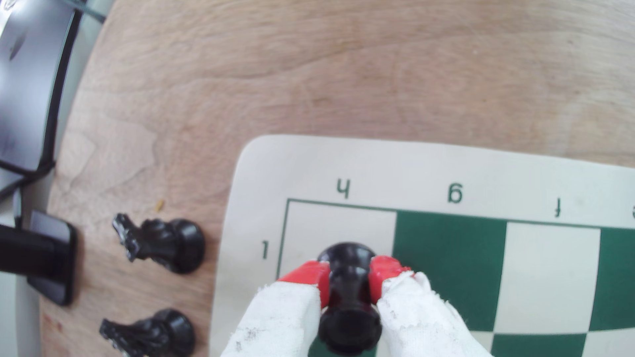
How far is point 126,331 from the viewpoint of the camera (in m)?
0.117

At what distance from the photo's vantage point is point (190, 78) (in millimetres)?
168

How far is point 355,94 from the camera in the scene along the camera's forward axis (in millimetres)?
147

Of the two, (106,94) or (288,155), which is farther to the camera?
(106,94)

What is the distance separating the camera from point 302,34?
0.519ft

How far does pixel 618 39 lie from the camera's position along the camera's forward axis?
0.124 metres

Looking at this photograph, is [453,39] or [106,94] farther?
[106,94]

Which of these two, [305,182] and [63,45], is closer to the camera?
[305,182]

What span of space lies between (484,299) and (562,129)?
6.7 cm

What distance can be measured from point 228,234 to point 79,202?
0.097 meters

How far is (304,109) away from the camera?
15.0cm

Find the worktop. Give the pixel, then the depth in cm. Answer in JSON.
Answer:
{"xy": [309, 68], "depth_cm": 15.4}

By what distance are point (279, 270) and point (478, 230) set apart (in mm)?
69

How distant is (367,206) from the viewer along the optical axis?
13.6 cm

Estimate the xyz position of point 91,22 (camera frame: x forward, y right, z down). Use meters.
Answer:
(0.217, -0.173, -0.118)

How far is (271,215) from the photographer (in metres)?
0.144

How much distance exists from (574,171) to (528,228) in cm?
2.8

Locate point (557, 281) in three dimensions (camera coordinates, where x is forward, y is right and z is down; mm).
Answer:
(115, 76, 32)
